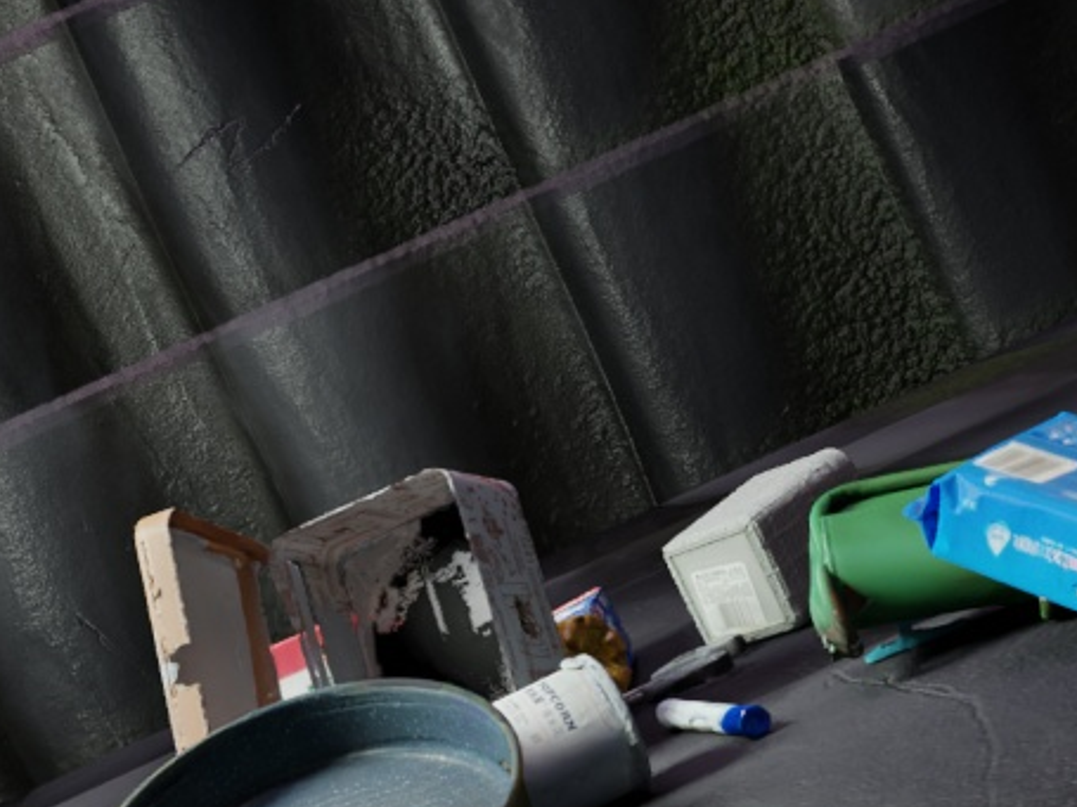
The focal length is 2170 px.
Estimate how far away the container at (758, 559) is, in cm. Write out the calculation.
Endpoints: (665, 563), (855, 474)
Real size ≈ 13.4 cm
Apparent size = √((855 − 665)² + (563 − 474)²) = 210 px
Depth = focal length × real size ÷ apparent size = 2170 × 13.4 ÷ 210 = 138.5 cm
